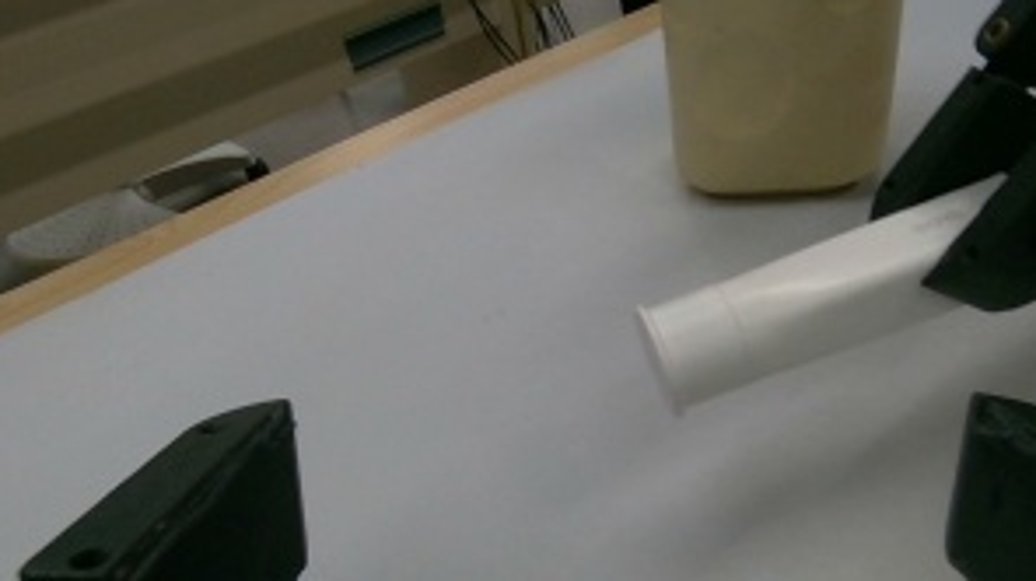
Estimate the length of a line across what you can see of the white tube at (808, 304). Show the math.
True size ≈ 6.5 cm
Edge pixels: (654, 362), (936, 257)
Apparent size = √((936 - 654)² + (362 - 257)²) = 301 px
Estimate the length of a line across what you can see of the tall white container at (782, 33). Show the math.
True size ≈ 7.8 cm
Edge pixels: (670, 82), (890, 82)
Apparent size = 890 - 670 = 220 px
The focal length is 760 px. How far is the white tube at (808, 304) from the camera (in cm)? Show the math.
Depth = focal length × true size / apparent size = 760 × 6.5 / 301 = 16.4 cm
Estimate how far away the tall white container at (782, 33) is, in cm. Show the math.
Depth = focal length × true size / apparent size = 760 × 7.8 / 220 = 26.9 cm
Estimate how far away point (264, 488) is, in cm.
8.3
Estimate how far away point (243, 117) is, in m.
1.362
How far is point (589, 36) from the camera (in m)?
0.551
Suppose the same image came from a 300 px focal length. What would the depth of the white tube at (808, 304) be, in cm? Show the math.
Depth = focal length × true size / apparent size = 300 × 6.5 / 301 = 6.5 cm
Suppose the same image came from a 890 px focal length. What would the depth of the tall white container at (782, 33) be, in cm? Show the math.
Depth = focal length × true size / apparent size = 890 × 7.8 / 220 = 31.6 cm
